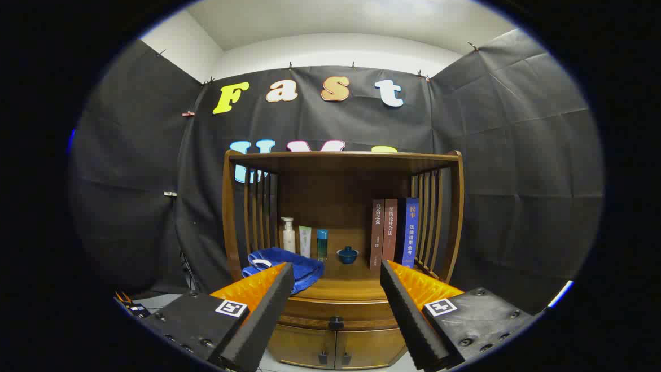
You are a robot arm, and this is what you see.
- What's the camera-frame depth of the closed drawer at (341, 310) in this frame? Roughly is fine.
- 33 cm
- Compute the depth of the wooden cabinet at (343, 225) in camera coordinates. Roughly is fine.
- 71 cm
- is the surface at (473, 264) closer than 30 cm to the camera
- nope
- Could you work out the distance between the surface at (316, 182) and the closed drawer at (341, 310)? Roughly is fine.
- 53 cm
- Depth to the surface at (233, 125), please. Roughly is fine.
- 112 cm
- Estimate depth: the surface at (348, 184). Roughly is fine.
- 72 cm
